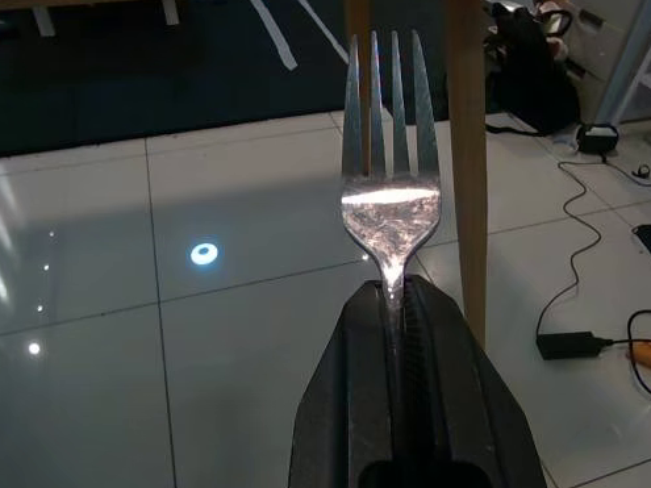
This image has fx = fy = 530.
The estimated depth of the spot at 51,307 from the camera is 105.7 centimetres.
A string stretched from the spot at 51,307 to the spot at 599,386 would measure 105.5 centimetres.
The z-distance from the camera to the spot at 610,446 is 89.9 centimetres.
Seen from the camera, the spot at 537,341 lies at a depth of 104.2 centimetres.
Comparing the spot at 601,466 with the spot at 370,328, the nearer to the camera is the spot at 370,328.
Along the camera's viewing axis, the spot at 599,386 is 98.4 centimetres out.
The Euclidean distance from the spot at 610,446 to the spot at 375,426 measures 100.7 centimetres.
